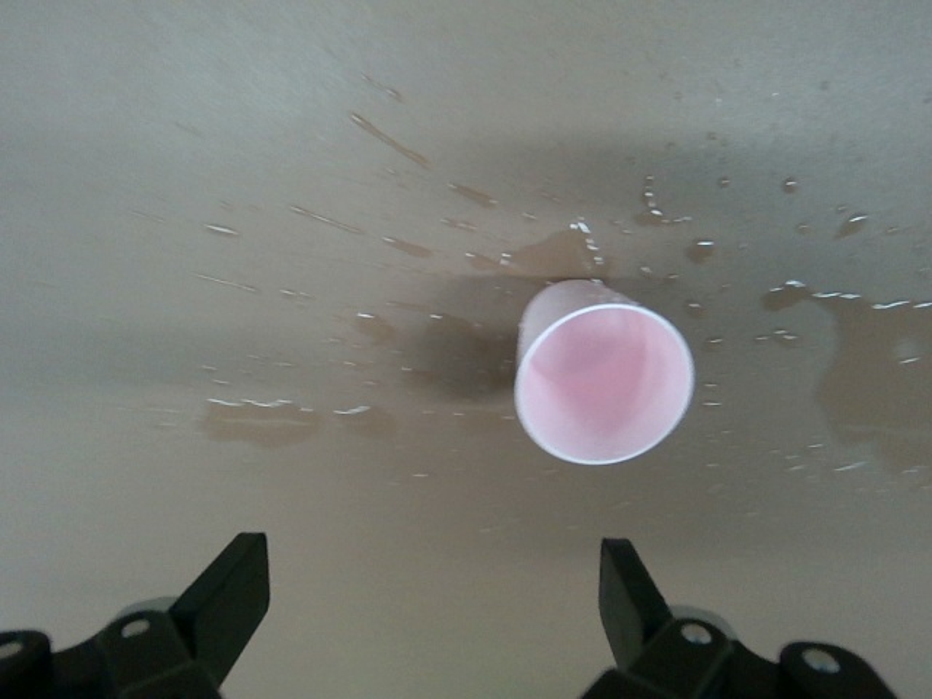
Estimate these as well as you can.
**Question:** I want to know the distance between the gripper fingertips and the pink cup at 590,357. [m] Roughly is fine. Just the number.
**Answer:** 0.20

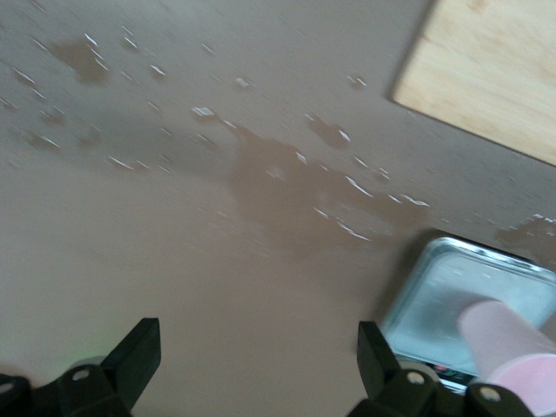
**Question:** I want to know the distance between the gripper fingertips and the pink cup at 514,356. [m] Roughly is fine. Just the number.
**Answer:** 0.25

